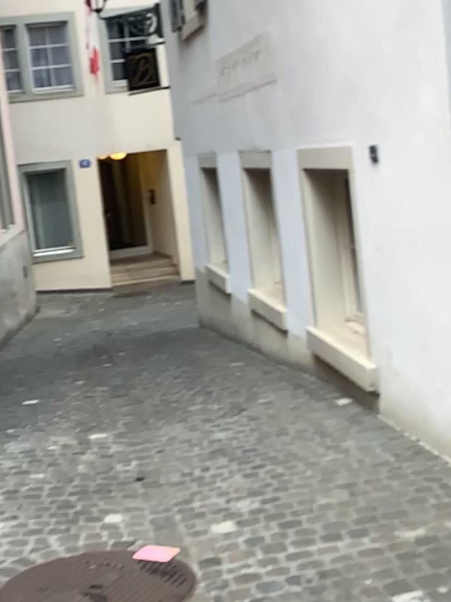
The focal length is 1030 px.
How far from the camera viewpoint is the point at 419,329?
4.65m

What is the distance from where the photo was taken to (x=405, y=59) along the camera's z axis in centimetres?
428

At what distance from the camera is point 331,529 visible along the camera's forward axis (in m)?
3.95

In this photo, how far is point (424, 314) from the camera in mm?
4573

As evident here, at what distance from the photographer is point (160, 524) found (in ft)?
13.9

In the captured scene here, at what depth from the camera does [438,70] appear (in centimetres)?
406
